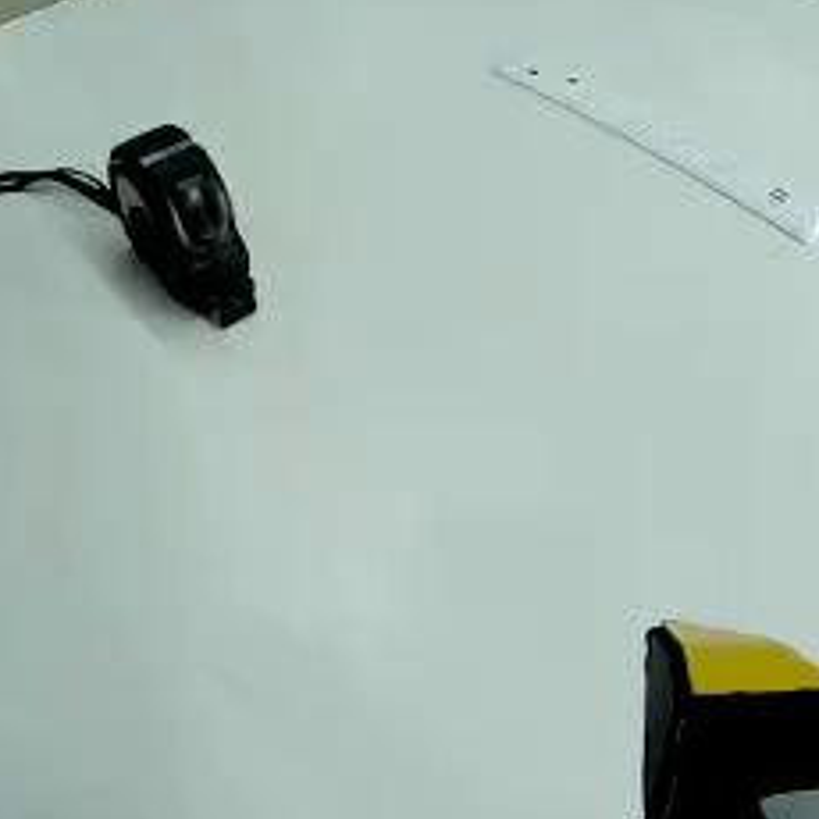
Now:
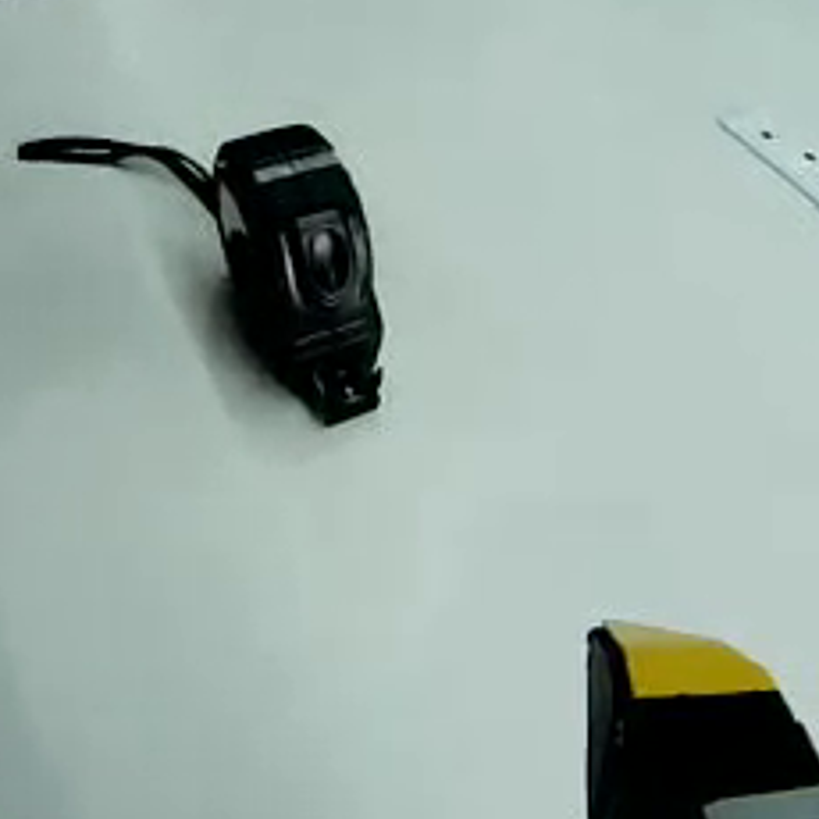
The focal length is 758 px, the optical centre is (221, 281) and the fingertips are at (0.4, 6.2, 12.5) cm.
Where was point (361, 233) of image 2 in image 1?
[222, 192]
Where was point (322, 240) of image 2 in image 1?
[195, 194]
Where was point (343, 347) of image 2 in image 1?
[223, 269]
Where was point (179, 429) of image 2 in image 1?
[121, 355]
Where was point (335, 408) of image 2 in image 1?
[226, 314]
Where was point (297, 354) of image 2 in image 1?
[193, 280]
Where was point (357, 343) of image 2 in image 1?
[232, 264]
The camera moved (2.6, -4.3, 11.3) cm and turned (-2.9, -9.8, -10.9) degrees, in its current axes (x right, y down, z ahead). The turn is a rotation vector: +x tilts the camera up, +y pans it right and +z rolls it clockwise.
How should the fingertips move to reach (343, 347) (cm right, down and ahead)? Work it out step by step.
Match in image 1: (223, 269)
Lens distortion: small
Corrected for the turn = (223, 269) rotated by (2.9, 9.8, 10.9) degrees = (359, 243)
Disparity in y = 243 - 347 = -104 px
Pixels from centre = 243 - 281 = -38 px
Depth = (focal length · move down - pixels from centre · move ahead) / disparity = (758 · (-4.3) - (-38) · 11.3) / (-104) = (-3259.4 - (-429.4)) / (-104) = -2830 / (-104) = 27.2 cm
Right of the camera = (x - centre x) · depth / focal length = (343 - 221) · 27.2 / 758 = 4.4 cm
Down from the camera = (y - centre y) · depth / focal length = (347 - 281) · 27.2 / 758 = 2.4 cm
Offset = (right, down, depth) - fingertips = (4.4, 2.4, 27.2) - (0.4, 6.2, 12.5) = (4.0, -3.8, 14.7) cm
Between the fingers? no
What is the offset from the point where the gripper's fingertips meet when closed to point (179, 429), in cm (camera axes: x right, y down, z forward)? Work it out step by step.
Match in image 1: (121, 355)
Lens distortion: small
Corrected for the turn = (121, 355) rotated by (2.9, 9.8, 10.9) degrees = (242, 308)
Disparity in y = 308 - 429 = -121 px
Pixels from centre = 308 - 281 = 27 px
Depth = (focal length · move down - pixels from centre · move ahead) / disparity = (758 · (-4.3) - 27 · 11.3) / (-121) = (-3259.4 - 305.1) / (-121) = -3564.5 / (-121) = 29.5 cm
Right of the camera = (x - centre x) · depth / focal length = (179 - 221) · 29.5 / 758 = -1.6 cm
Down from the camera = (y - centre y) · depth / focal length = (429 - 281) · 29.5 / 758 = 5.8 cm
Offset = (right, down, depth) - fingertips = (-1.6, 5.8, 29.5) - (0.4, 6.2, 12.5) = (-2.0, -0.4, 17.0) cm
Between the fingers? no
